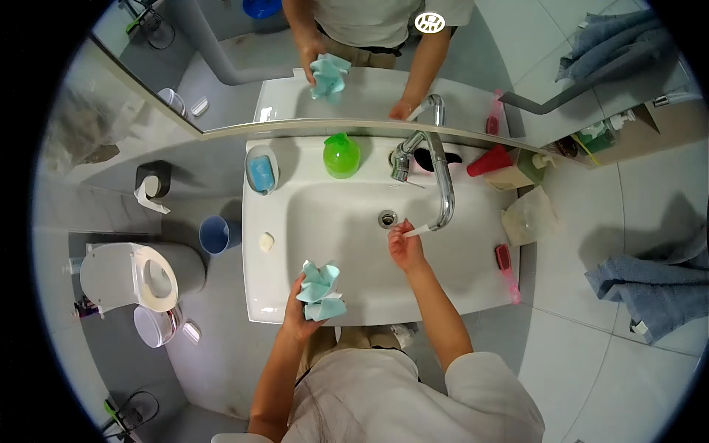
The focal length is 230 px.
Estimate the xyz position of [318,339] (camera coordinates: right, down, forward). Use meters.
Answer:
(-0.190, 0.350, 0.617)

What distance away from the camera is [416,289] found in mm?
475

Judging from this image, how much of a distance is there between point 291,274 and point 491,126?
2.389 feet

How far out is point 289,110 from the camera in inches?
20.72

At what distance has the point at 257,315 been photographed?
50.2 centimetres

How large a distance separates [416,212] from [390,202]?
9.6 cm

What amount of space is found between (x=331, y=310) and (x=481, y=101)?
74.0cm

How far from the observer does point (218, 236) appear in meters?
1.022

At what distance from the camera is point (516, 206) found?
22.76 inches

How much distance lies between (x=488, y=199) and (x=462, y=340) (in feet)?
1.324

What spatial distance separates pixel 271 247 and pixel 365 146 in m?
0.345

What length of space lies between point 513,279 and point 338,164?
58.4 centimetres

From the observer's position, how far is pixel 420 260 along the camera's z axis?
50.2 cm

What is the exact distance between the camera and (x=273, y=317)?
515mm

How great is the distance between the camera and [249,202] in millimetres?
500

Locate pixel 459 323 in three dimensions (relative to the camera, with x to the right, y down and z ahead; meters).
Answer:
(0.159, 0.196, 0.406)

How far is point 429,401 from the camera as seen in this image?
0.224 metres

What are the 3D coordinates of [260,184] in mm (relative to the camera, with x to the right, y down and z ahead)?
(-270, -94, 455)
